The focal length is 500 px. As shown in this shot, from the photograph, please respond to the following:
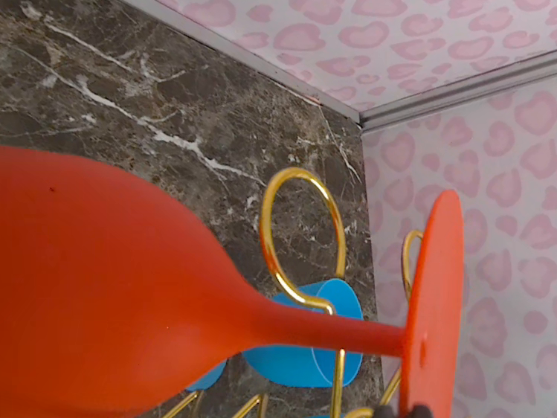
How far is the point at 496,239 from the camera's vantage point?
2.598 feet

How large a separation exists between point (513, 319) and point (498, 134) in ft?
0.95

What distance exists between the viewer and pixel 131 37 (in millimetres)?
541

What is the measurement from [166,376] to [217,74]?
1.717 ft

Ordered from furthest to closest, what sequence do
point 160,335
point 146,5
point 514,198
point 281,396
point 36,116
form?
point 514,198 > point 281,396 > point 146,5 > point 36,116 > point 160,335

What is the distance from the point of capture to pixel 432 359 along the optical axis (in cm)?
11.8

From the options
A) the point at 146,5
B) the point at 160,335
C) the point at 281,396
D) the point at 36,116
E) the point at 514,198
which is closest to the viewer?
the point at 160,335

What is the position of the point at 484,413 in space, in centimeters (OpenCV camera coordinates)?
(33.3, 30.8, 78.7)

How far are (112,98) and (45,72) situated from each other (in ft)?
0.20

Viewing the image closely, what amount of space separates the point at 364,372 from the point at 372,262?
16.4cm

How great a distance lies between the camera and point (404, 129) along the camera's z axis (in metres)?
0.92

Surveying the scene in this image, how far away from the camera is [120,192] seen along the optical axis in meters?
0.15

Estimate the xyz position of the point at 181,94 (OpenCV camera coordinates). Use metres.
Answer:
(-0.099, -0.121, 0.581)

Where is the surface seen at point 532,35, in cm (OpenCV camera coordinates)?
(38.2, -24.6, 67.3)

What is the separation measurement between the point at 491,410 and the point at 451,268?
76.3 centimetres

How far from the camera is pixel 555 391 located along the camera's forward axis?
2.358ft

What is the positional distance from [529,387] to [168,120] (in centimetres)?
63.8

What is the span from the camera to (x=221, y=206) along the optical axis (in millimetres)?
603

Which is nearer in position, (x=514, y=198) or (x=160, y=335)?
(x=160, y=335)

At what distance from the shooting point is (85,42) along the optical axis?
50.3 cm

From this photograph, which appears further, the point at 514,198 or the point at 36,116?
the point at 514,198

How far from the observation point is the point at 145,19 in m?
0.56

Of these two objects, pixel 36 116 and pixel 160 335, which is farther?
pixel 36 116
